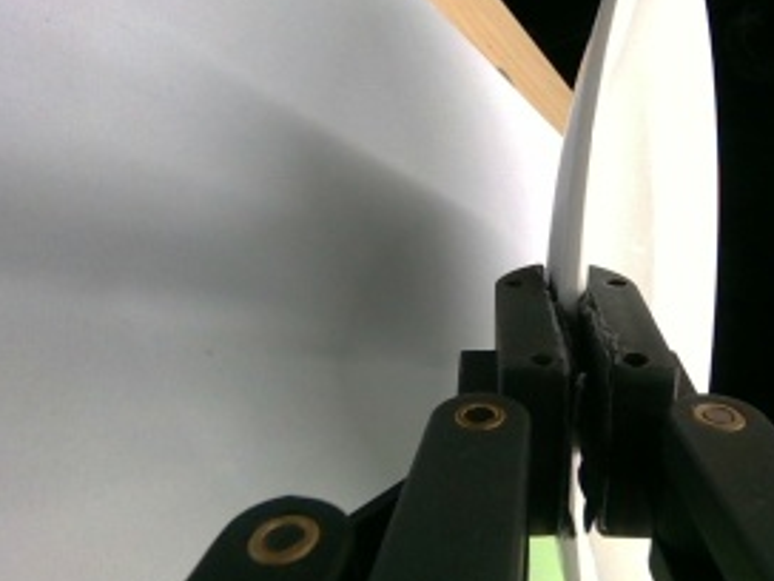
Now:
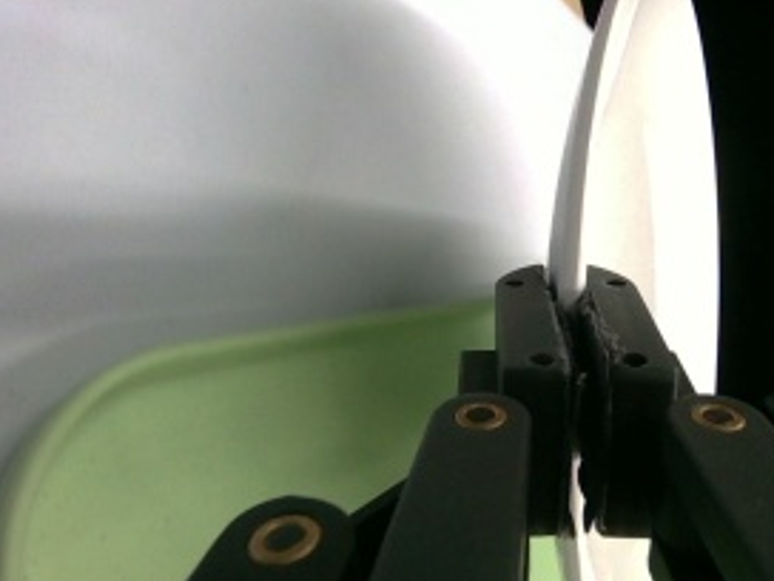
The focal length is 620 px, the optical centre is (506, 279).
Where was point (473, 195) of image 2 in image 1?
hidden
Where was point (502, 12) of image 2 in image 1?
[523, 185]
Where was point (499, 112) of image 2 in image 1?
hidden
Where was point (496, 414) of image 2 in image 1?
on the gripper
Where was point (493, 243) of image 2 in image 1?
hidden
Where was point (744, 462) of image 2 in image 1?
on the gripper
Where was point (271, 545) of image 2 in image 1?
on the gripper
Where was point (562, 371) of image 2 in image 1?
on the gripper
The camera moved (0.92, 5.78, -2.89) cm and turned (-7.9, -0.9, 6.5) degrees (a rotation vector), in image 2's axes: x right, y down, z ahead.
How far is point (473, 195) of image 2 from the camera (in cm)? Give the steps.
Same point in image 1: hidden, so can't triangulate
Estimated depth ~ 29.3 cm
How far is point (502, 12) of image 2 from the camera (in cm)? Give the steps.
Same point in image 1: (523, 185)
Lens distortion: small
With the camera's turn undone = (523, 185) rotated by (7.9, 0.9, -6.5) degrees = (517, 93)
Shift in y = 93 - 12 = 81 px
Pixels from centre = 93 - 279 = -186 px
Depth = (focal length * move down - pixels from centre * move ahead) / shift = (620 * 5.78 - (-186) * (-2.89)) / 81 = (3583.6 - 537.54) / 81 = 3046.06 / 81 = 37.6 cm
